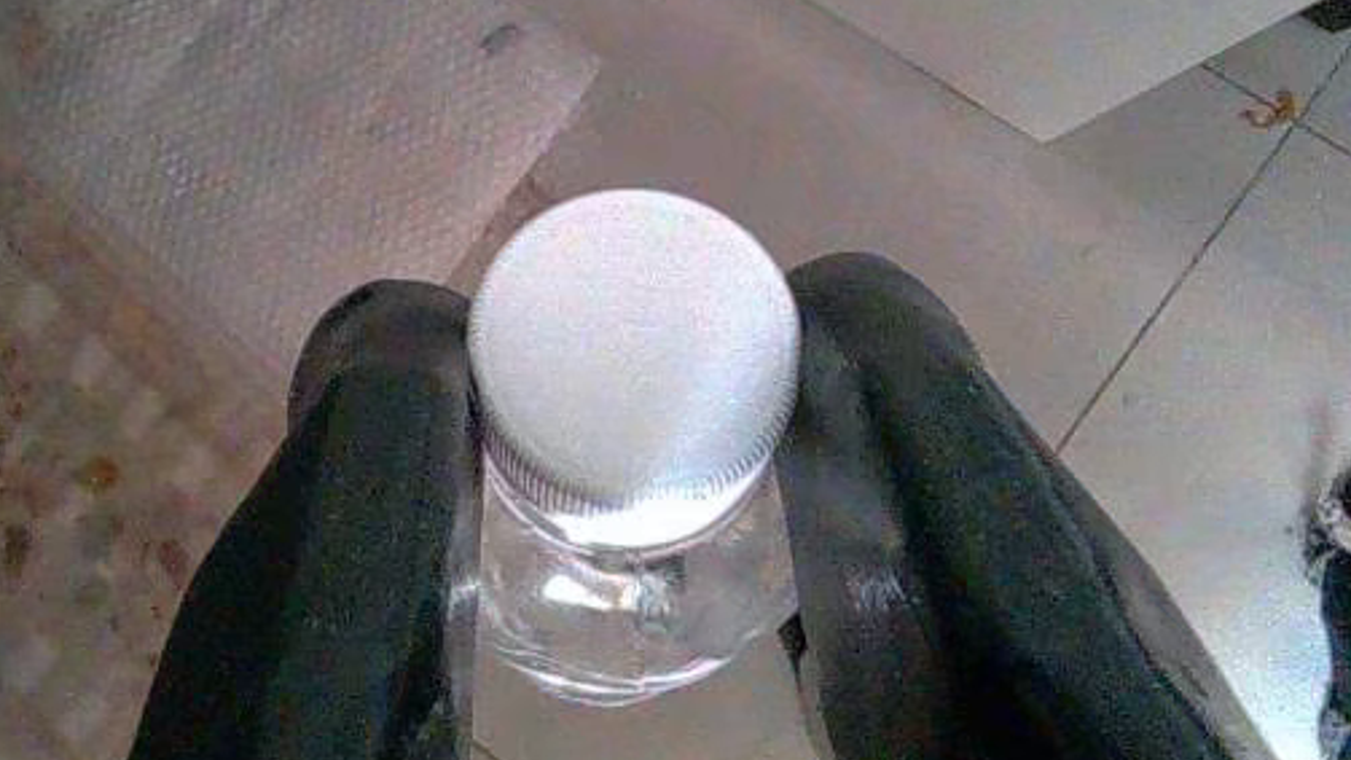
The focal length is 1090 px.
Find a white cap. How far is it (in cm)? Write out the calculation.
Pixel: (635, 323)
Opposite edges: (633, 192), (633, 549)
Span in pixels = 549 - 192 = 357 px
True span ≈ 2.9 cm
Distance = focal length * true span / span in pixels = 1090 * 2.9 / 357 = 8.9 cm
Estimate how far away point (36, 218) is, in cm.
75.1
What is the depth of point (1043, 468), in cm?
6.6
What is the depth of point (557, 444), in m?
0.08
